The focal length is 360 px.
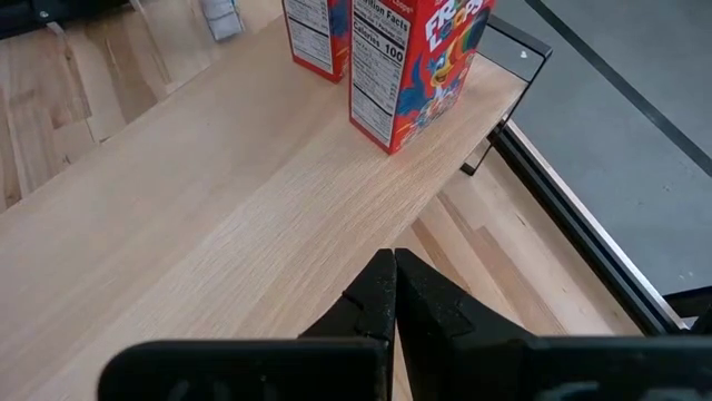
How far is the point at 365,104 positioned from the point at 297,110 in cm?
6.8

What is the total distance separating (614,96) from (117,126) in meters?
1.862

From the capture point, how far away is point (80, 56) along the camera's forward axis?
0.472m

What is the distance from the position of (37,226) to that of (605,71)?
6.666 feet

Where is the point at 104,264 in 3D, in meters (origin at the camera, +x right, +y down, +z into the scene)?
(-0.162, 0.040, 0.223)

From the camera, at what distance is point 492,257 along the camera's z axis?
1.234ft

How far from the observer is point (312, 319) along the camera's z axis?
8.43 inches

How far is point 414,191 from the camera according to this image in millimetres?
244

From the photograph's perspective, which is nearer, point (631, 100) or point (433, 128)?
point (433, 128)

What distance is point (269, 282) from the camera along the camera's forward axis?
0.729ft

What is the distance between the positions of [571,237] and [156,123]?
15.97 inches

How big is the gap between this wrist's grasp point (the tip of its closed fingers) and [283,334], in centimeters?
13.1

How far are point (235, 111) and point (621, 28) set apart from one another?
7.153 feet

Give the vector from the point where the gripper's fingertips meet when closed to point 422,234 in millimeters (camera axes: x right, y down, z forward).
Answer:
(50, 18, 276)

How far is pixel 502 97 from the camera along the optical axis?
10.92 inches

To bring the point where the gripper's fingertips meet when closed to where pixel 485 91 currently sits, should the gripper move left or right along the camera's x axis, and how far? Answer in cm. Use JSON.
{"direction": "right", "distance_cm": 8.3}

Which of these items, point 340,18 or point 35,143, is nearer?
point 340,18

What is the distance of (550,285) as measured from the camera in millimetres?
366

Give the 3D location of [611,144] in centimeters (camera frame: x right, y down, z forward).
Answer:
(101.8, -23.1, 148.5)

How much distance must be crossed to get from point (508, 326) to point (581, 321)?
0.357 m

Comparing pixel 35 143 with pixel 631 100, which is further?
pixel 631 100

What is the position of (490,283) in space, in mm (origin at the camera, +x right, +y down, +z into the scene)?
(126, 84, 364)

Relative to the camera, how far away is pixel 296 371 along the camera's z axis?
0.115 ft

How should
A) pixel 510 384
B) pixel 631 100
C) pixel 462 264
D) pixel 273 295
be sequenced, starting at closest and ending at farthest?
pixel 510 384 < pixel 273 295 < pixel 462 264 < pixel 631 100

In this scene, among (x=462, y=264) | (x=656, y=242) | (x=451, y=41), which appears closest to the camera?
(x=451, y=41)

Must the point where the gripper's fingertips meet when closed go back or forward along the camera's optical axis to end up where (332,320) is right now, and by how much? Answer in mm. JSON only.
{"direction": "back", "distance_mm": 45}

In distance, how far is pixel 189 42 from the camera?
489 millimetres
